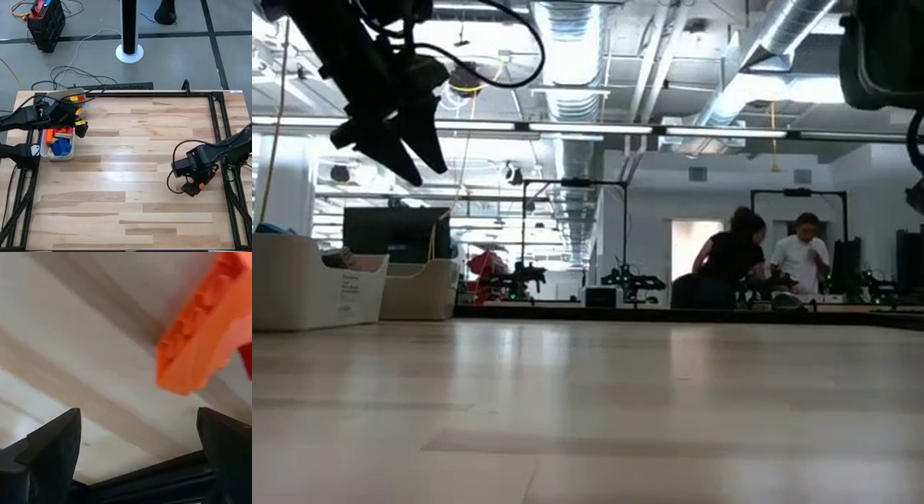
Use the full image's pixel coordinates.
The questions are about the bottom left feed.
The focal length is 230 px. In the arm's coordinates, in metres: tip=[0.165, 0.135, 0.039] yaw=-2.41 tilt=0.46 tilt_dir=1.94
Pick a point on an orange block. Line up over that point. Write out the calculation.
Orange block: pixel (219, 318)
Where the gripper would land: (151, 353)
Offset right in the image: about 0.025 m
Offset up in the image: about 0.045 m
Image right, in the arm's axes = (cos(yaw), sin(yaw)) = (cos(-2.41), sin(-2.41)) = (-0.744, -0.668)
Image up, in the arm's axes = (-sin(yaw), cos(yaw)) = (0.668, -0.744)
Move = offset right * image right + offset up * image up = 0.025 * (-0.744, -0.668) + 0.045 * (0.668, -0.744) = (0.011, -0.050) m
Target = tip + move = (0.165, 0.135) + (0.011, -0.050) = (0.176, 0.085) m
Length of the move = sqrt(0.011^2 + (-0.050)^2) = 0.051 m
Lined up before moving (within 0.02 m)? 0.051 >= 0.02, so no
